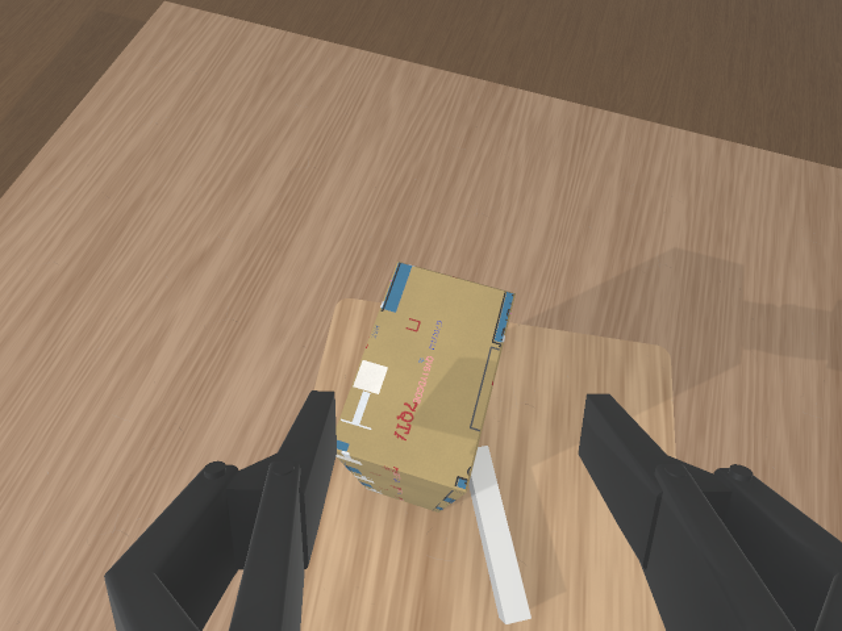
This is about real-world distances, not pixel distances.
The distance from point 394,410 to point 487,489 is 0.172 m.
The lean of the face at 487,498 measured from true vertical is 90 deg.
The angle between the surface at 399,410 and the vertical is 90 deg.
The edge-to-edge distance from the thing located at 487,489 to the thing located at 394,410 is 0.006 m.
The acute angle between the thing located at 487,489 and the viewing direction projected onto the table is 14 deg.
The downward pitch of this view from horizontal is 66 deg.
